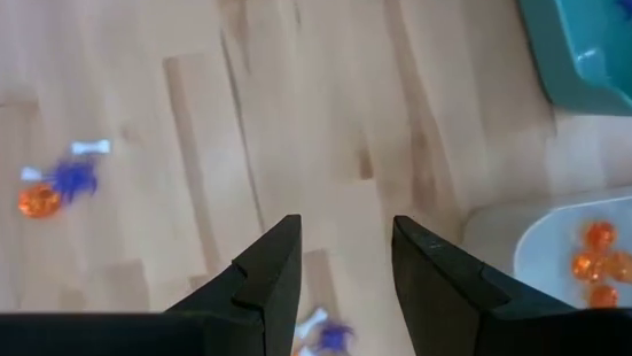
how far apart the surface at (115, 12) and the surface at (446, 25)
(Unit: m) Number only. 0.234
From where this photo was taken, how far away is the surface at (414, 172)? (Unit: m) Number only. 0.272
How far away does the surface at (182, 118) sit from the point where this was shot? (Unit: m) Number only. 0.260
